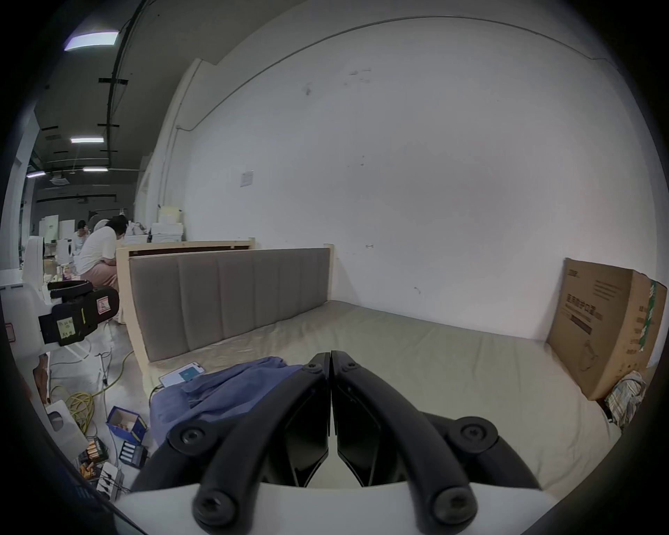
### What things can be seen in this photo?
There is a bed with a padded grey headboard, a bundle of blue cloth, a brown box, a white wall, a black gripper, cables on the floor and a person in the background.

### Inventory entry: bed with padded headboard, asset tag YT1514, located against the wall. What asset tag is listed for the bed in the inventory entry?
The asset tag listed for the bed is YT1514.

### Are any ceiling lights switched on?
Yes, they are on.

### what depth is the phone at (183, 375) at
0.44 metres

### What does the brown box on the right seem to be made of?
It seems to be made of cardboard.

